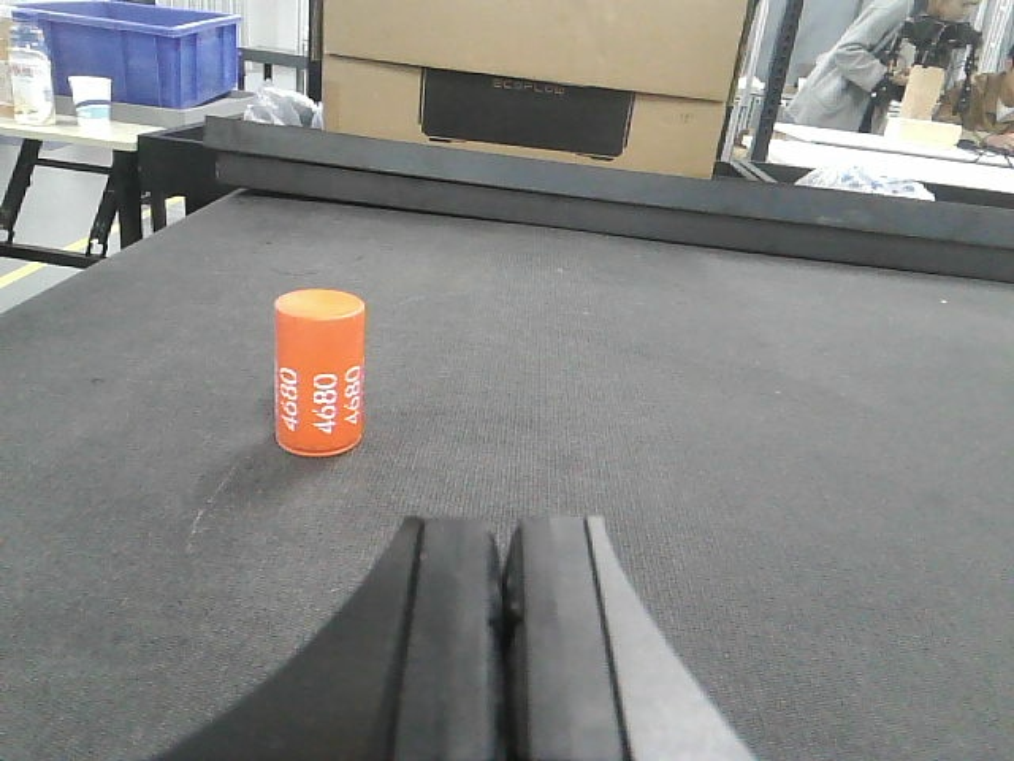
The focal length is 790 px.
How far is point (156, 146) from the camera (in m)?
1.372
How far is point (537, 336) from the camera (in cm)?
61.3
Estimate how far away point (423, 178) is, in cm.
92.1
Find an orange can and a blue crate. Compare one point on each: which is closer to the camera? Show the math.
Orange can: at (319, 373), depth ~ 39.8 cm
Blue crate: at (129, 48), depth ~ 150.4 cm
Comparison: 39.8 < 150.4
Closer: orange can
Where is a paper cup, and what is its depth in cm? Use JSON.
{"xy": [89, 99], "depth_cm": 145.5}
